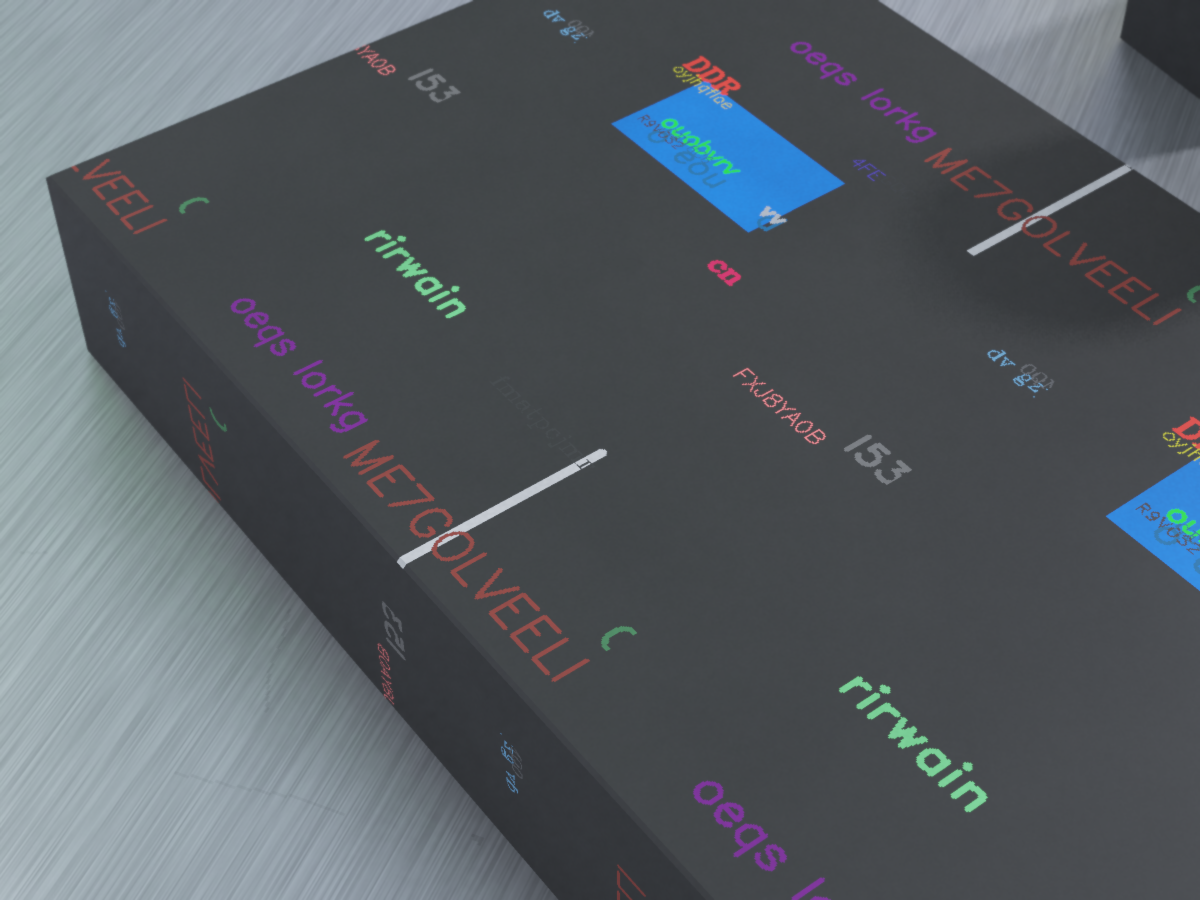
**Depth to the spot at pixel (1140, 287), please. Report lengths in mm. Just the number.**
437

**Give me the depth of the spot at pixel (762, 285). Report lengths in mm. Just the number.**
438

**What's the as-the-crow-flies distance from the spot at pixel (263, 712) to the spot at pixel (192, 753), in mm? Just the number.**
17

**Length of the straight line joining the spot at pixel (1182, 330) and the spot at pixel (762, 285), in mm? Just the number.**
87

